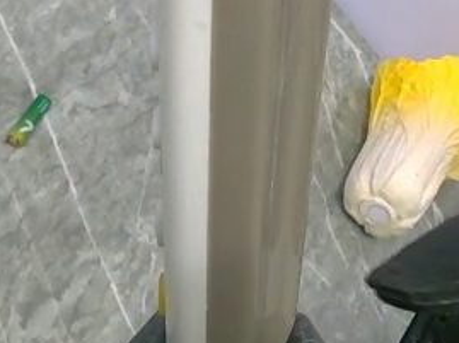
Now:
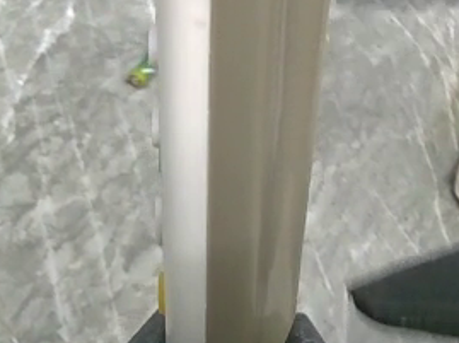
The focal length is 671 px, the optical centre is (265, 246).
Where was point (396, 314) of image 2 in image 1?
moved
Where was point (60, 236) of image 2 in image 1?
out of view
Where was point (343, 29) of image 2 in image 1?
hidden
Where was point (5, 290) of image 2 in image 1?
out of view
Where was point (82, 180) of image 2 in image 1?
out of view
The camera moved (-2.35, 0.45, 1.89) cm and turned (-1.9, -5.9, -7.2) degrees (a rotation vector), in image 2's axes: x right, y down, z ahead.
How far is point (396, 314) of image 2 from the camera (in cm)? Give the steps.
Same point in image 1: it moved, so can't triangulate
Depth by eye ~ 12.2 cm
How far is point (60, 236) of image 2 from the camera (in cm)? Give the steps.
Same point in image 1: out of view, so can't triangulate
Depth by eye ~ 35.5 cm
